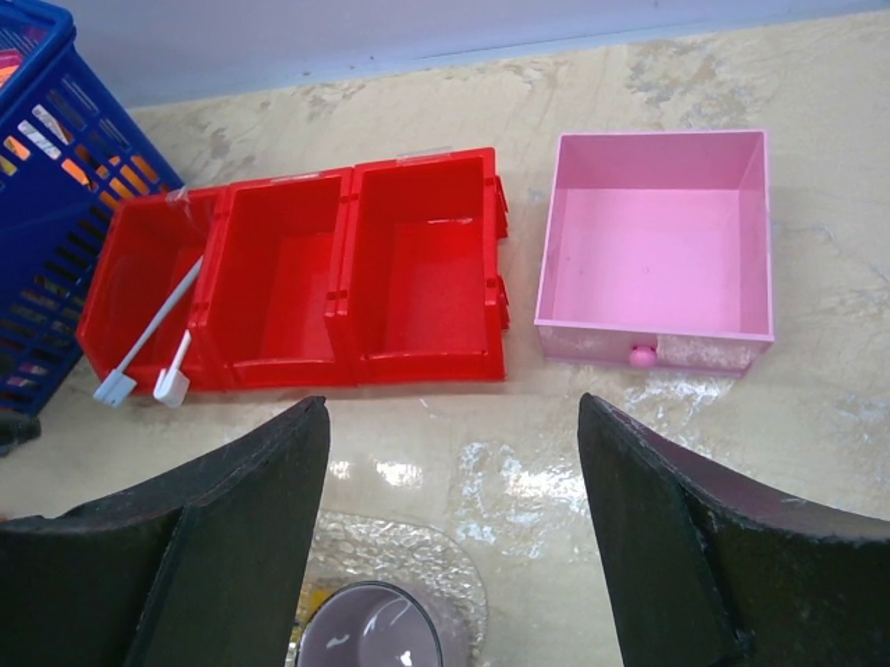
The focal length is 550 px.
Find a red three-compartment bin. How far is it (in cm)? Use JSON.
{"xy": [344, 277], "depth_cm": 41.7}
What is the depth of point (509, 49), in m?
0.582
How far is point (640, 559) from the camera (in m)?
0.097
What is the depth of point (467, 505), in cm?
41.2
